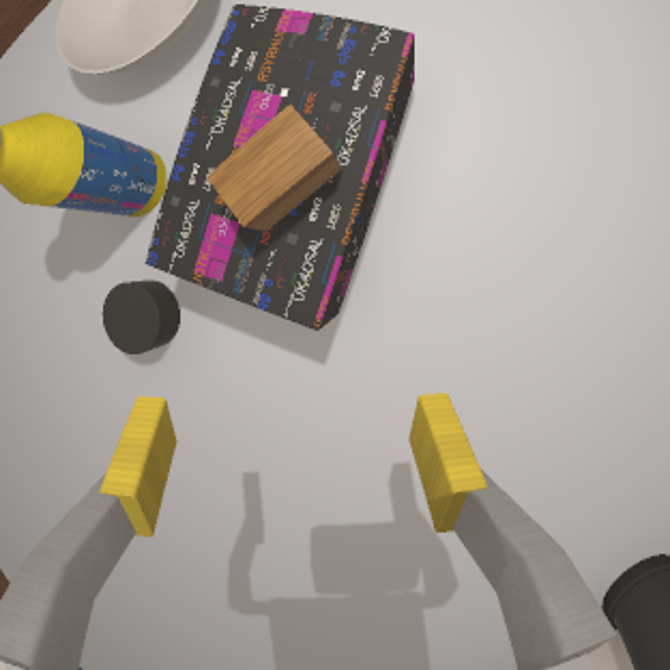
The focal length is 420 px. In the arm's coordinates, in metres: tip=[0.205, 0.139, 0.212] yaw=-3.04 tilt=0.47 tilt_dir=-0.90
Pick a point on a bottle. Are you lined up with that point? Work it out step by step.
Bottle: at (65, 164)
Where the gripper would land: (359, 326)
Error right in the picture: about -0.157 m
Error up in the picture: about 0.108 m
Picture right, in the arm's axes = (cos(yaw), sin(yaw)) = (cos(-3.04), sin(-3.04)) = (-0.995, -0.101)
Picture up, in the arm's axes = (-sin(yaw), cos(yaw)) = (0.101, -0.995)
Move = error right * picture right + error up * picture up = -0.157 * (-0.995, -0.101) + 0.108 * (0.101, -0.995) = (0.167, -0.092) m
New position = tip + move = (0.205, 0.139) + (0.167, -0.092) = (0.372, 0.047) m
Distance to move = sqrt(0.167^2 + (-0.092)^2) = 0.191 m
Lined up (within 0.02 m)? 0.191 >= 0.02, so no
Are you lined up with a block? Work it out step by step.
Block: at (273, 170)
Where the gripper would land: (359, 326)
Error right in the picture: about -0.028 m
Error up in the picture: about 0.090 m
Picture right, in the arm's axes = (cos(yaw), sin(yaw)) = (cos(-3.04), sin(-3.04)) = (-0.995, -0.101)
Picture up, in the arm's axes = (-sin(yaw), cos(yaw)) = (0.101, -0.995)
Move = error right * picture right + error up * picture up = -0.028 * (-0.995, -0.101) + 0.090 * (0.101, -0.995) = (0.037, -0.087) m
New position = tip + move = (0.205, 0.139) + (0.037, -0.087) = (0.242, 0.052) m
Distance to move = sqrt(0.037^2 + (-0.087)^2) = 0.095 m
Lined up (within 0.02 m)? 0.095 >= 0.02, so no
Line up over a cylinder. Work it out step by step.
Cylinder: at (140, 316)
Where the gripper would land: (359, 326)
Error right in the picture: about -0.160 m
Error up in the picture: about 0.007 m
Picture right, in the arm's axes = (cos(yaw), sin(yaw)) = (cos(-3.04), sin(-3.04)) = (-0.995, -0.101)
Picture up, in the arm's axes = (-sin(yaw), cos(yaw)) = (0.101, -0.995)
Move = error right * picture right + error up * picture up = -0.160 * (-0.995, -0.101) + 0.007 * (0.101, -0.995) = (0.160, 0.009) m
New position = tip + move = (0.205, 0.139) + (0.160, 0.009) = (0.365, 0.148) m
Distance to move = sqrt(0.160^2 + 0.009^2) = 0.160 m
Lined up before moving (within 0.02 m)? 0.160 >= 0.02, so no
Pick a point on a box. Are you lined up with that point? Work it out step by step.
Box: at (344, 110)
Where the gripper would land: (359, 326)
Error right in the picture: about 0.002 m
Error up in the picture: about 0.131 m
Picture right, in the arm's axes = (cos(yaw), sin(yaw)) = (cos(-3.04), sin(-3.04)) = (-0.995, -0.101)
Picture up, in the arm's axes = (-sin(yaw), cos(yaw)) = (0.101, -0.995)
Move = error right * picture right + error up * picture up = 0.002 * (-0.995, -0.101) + 0.131 * (0.101, -0.995) = (0.011, -0.131) m
New position = tip + move = (0.205, 0.139) + (0.011, -0.131) = (0.216, 0.008) m
Distance to move = sqrt(0.011^2 + (-0.131)^2) = 0.131 m
Lined up (within 0.02 m)? 0.131 >= 0.02, so no
